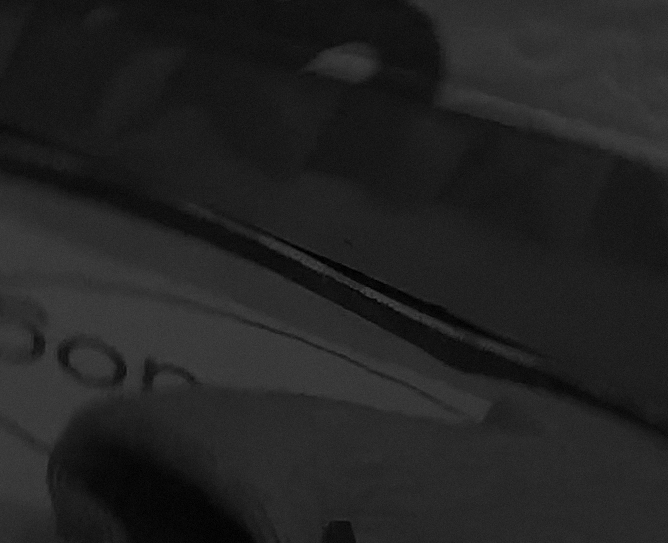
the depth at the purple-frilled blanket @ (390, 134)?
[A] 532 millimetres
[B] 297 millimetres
B
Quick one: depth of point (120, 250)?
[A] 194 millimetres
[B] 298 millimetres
B
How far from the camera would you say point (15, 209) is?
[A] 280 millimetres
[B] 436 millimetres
A
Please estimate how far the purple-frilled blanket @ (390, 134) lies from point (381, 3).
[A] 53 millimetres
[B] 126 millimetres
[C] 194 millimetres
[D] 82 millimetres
A
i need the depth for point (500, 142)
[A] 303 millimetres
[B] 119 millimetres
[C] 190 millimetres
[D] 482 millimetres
A
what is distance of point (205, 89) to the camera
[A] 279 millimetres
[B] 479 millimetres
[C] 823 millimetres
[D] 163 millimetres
A
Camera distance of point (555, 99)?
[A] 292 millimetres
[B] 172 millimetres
A
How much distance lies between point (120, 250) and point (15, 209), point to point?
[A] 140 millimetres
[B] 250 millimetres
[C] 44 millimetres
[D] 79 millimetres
C
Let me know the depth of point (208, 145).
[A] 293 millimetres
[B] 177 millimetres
A
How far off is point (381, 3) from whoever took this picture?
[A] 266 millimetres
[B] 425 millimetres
A
